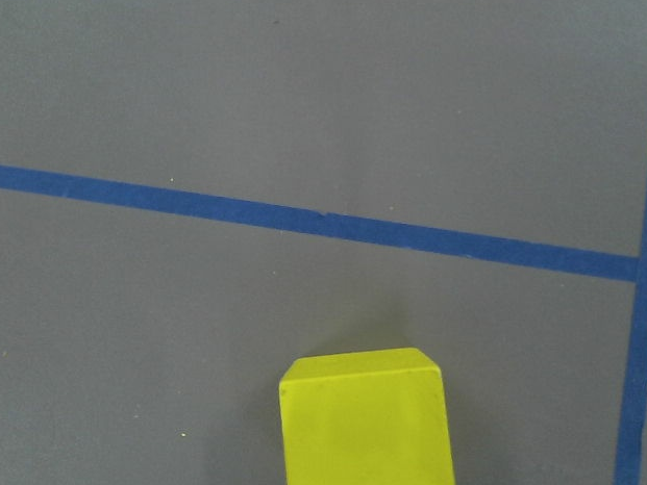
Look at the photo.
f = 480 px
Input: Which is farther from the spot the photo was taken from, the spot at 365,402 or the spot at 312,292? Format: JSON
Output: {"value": "spot at 312,292"}
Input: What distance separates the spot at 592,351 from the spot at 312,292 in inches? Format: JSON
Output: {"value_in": 4.4}
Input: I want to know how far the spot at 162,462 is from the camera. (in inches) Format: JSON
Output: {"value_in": 7.7}
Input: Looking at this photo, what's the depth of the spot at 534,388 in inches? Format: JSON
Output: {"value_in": 7.4}
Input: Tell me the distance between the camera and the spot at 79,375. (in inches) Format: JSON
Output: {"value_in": 7.9}
